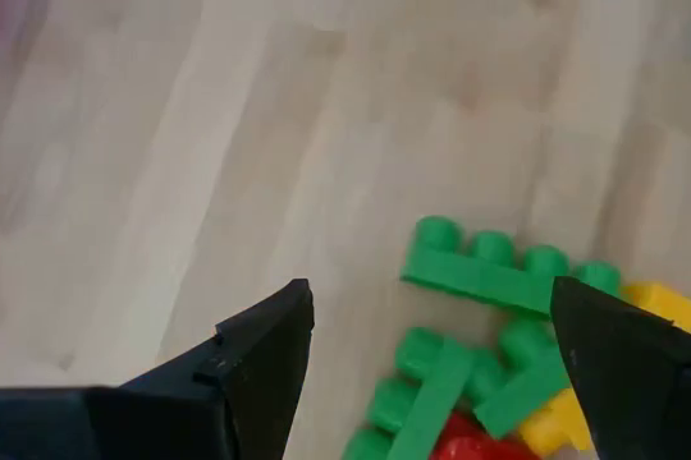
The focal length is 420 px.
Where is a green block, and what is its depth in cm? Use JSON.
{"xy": [410, 408], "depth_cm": 21.0}
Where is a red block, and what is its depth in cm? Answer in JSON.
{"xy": [470, 441], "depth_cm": 20.5}
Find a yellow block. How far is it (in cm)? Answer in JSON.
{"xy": [660, 300], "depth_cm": 21.9}
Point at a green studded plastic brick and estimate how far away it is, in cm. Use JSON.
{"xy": [475, 274], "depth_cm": 22.0}
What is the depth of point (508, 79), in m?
0.26
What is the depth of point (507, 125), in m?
0.26
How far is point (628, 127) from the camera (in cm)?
26.2
